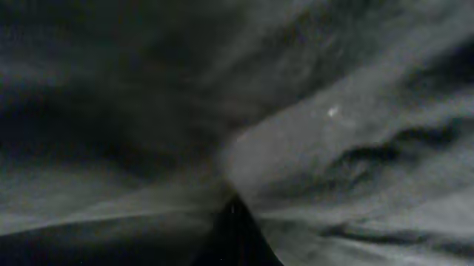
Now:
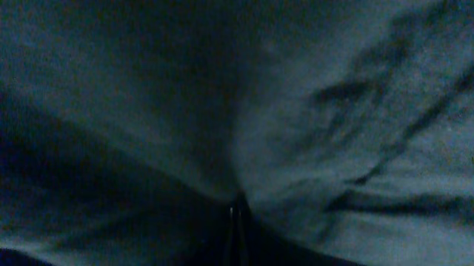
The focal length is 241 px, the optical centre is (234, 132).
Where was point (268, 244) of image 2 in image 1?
on the gripper
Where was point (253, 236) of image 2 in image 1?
on the gripper
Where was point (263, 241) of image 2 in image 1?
on the gripper
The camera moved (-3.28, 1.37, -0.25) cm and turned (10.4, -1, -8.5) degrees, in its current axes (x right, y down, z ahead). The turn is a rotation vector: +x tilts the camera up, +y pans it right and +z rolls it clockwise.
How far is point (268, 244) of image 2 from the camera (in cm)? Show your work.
Match in image 1: it moves with the camera, so can't triangulate
Depth by eye ≈ 6.3 cm
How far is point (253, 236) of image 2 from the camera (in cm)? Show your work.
Match in image 1: it moves with the camera, so can't triangulate
Depth by eye ≈ 6.8 cm
